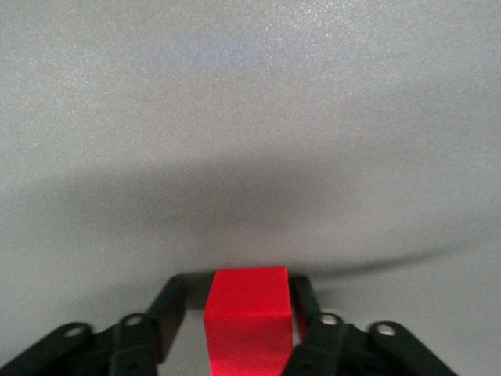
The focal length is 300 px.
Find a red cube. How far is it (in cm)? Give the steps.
Pixel: (247, 315)
Opposite edges: (204, 323), (291, 321)
Apparent size = √((291 - 204)² + (323 - 321)²) = 87 px
Physical size ≈ 3.4 cm
Depth = focal length · physical size / apparent size = 300 · 3.4 / 87 = 11.7 cm
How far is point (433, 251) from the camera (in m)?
0.144
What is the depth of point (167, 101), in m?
0.130
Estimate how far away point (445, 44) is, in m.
0.122
